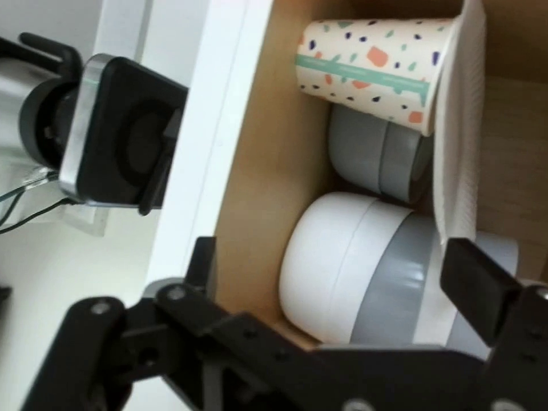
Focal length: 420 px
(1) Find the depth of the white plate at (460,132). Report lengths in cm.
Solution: 32.9 centimetres
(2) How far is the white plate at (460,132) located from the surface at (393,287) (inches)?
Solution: 6.1 inches
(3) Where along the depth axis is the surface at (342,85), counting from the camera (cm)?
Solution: 33.1 centimetres
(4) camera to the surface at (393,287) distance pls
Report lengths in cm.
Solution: 40.3 centimetres
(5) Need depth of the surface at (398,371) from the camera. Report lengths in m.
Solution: 0.090 metres
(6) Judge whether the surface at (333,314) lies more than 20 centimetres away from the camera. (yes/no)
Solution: Yes
